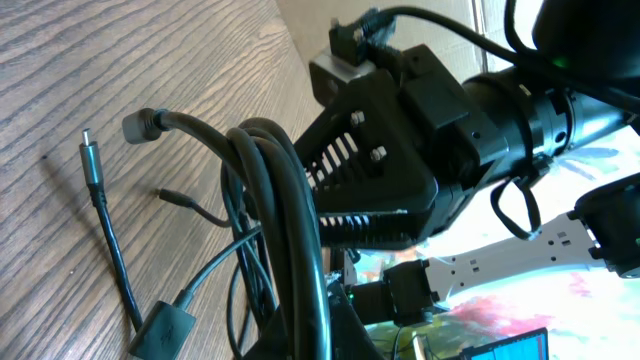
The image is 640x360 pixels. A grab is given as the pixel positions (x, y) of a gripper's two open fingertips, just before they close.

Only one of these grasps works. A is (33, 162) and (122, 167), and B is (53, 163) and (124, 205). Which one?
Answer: A

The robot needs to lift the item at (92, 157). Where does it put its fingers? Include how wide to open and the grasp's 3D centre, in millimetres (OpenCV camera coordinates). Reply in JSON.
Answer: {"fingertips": [[50, 186], [125, 185]], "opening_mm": 46, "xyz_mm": [-135, 3, 191]}

